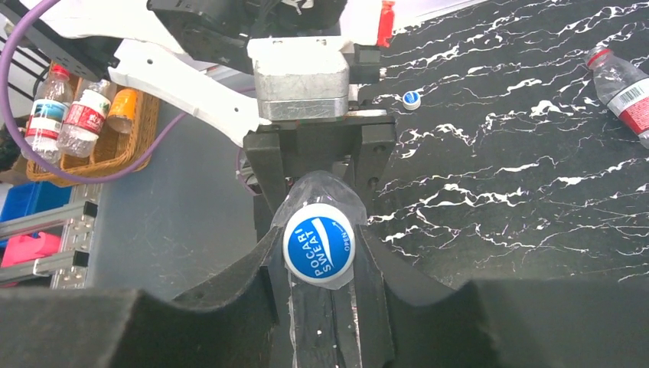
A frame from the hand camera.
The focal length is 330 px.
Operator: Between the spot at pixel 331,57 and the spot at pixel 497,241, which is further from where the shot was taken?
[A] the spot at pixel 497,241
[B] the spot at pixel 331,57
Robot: A
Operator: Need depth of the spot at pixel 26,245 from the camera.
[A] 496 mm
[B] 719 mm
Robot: B
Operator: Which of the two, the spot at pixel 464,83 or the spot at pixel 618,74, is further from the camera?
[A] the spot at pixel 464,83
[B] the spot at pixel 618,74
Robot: A
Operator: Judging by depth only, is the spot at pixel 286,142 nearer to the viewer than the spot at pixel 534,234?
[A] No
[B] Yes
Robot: B
